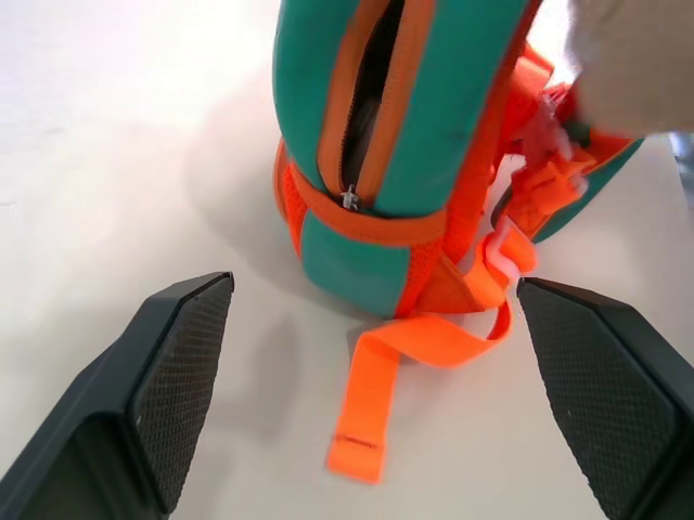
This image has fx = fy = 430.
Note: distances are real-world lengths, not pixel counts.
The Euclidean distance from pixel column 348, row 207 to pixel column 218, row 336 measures 7.4 cm.
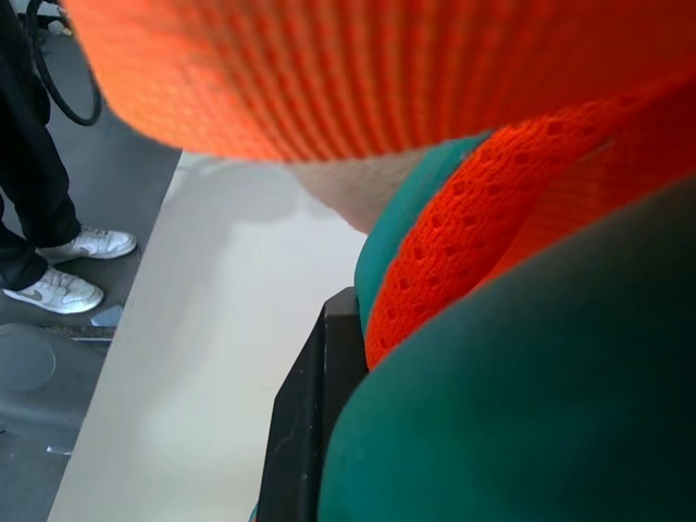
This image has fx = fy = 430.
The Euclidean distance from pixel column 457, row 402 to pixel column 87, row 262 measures 121.7 cm.
